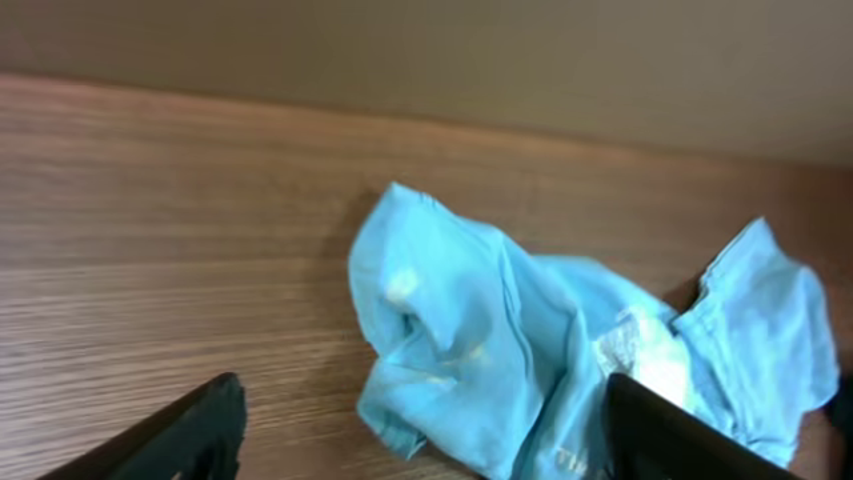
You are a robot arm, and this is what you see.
The remaining forward travel before the fingers are even with the blue cloth at 487,318 is 122 mm.
Relative to the jaws, the side-to-side position of the blue cloth at 487,318 is 33 mm right.
